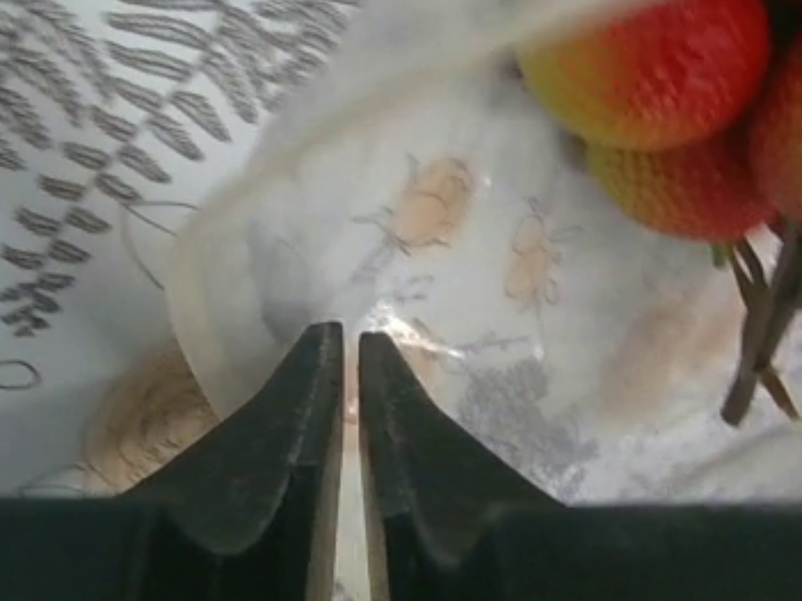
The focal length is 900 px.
Query: How far must I push the gripper forward so the fingertips line up with the bag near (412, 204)? Answer in a sentence.
Result: The forward distance from the fingertips along the approach axis to the bag is 1.0 inches.
Query: In this wrist-cam shot, is the bag on the left or the right side of the fingers? Answer in a sentence.
Result: To line up with the bag, the gripper must shift right.
